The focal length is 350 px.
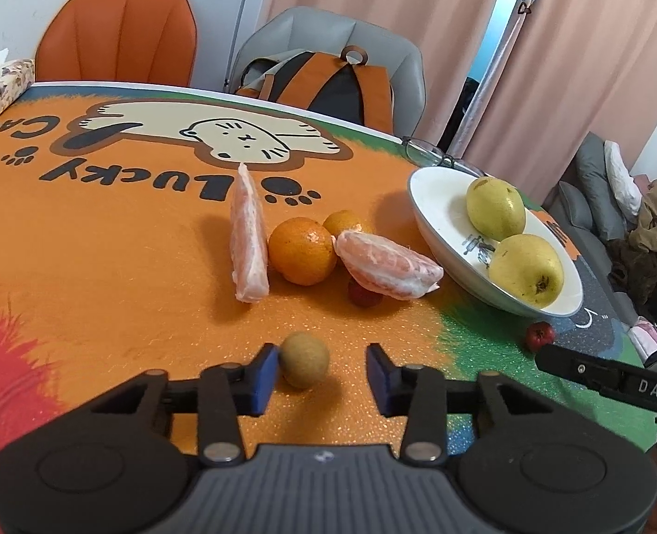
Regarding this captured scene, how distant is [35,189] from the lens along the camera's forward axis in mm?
204

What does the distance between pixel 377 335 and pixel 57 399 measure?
0.19m

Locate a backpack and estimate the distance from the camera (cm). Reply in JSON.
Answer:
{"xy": [321, 83], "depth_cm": 66.5}

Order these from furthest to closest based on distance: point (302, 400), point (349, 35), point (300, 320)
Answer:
point (349, 35)
point (300, 320)
point (302, 400)

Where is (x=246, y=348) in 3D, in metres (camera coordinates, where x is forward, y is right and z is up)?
(0.178, -0.044, -0.044)

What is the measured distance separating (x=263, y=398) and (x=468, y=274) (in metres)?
0.18

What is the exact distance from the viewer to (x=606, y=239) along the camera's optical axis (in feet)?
4.93

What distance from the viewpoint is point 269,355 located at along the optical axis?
125mm

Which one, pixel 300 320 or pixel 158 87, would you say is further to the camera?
pixel 158 87

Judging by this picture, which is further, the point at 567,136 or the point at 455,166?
the point at 567,136

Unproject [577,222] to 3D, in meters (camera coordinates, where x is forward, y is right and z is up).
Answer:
(1.597, 1.443, 0.260)

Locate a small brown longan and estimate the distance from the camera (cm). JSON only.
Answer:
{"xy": [303, 359], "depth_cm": 15.2}

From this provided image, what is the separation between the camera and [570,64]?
120.8cm

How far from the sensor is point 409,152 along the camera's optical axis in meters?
0.45

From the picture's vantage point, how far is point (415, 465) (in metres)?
0.06

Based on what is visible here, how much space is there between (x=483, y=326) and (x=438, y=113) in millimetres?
1517

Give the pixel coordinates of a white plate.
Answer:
(432, 210)

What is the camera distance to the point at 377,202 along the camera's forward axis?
1.087 feet

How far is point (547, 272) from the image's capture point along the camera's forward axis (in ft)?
0.71

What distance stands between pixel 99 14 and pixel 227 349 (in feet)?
3.42

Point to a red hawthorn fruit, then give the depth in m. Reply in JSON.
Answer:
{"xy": [363, 294], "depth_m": 0.213}
